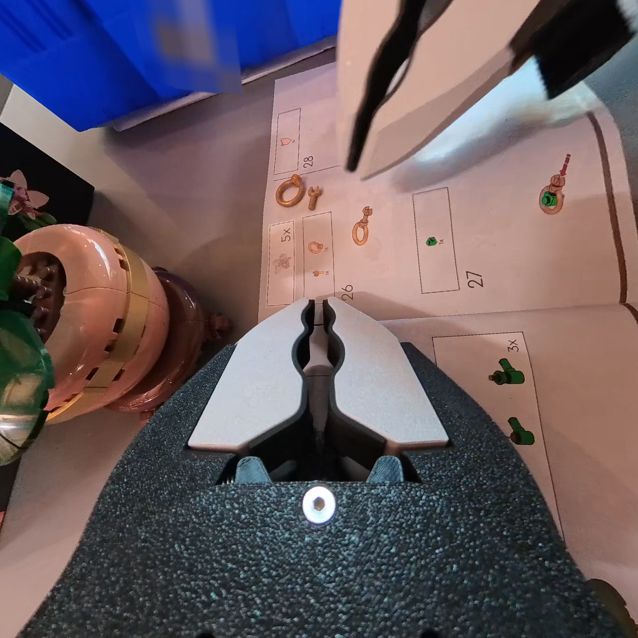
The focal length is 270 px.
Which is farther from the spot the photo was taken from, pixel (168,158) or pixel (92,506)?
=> pixel (168,158)
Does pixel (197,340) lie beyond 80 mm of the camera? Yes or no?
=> yes
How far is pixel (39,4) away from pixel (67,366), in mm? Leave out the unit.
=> 228
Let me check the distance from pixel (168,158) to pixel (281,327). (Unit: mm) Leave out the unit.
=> 203
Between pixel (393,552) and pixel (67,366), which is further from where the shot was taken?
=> pixel (67,366)
